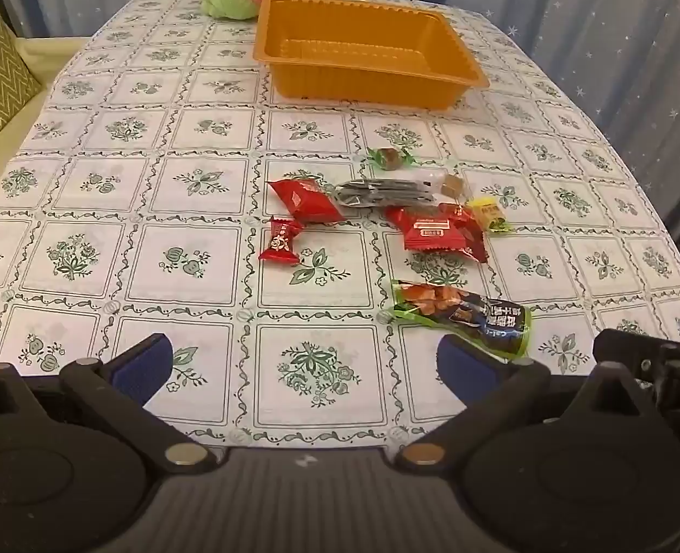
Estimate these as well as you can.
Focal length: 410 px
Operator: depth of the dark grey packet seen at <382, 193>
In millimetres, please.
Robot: I'd say 331 millimetres.
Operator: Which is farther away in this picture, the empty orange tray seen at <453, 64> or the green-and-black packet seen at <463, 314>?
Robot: The empty orange tray is deeper.
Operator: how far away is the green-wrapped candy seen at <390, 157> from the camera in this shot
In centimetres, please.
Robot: Roughly 38.4 centimetres.
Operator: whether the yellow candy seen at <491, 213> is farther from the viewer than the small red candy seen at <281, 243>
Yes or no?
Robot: Yes
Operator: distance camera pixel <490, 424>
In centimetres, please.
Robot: The depth is 7.3 centimetres.
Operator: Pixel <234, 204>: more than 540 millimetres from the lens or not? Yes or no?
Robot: No
